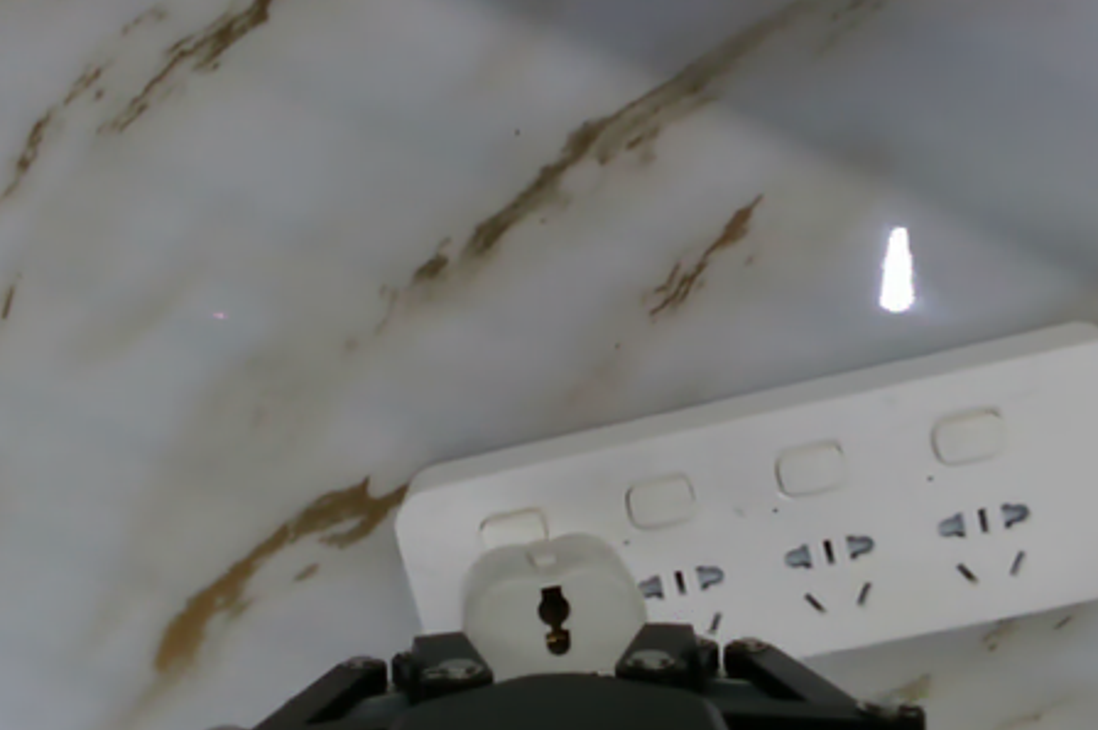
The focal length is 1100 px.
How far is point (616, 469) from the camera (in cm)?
30.9
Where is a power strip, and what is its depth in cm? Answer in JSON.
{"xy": [903, 500], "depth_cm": 30.5}
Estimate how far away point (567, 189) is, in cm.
31.8
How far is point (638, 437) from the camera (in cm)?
31.1
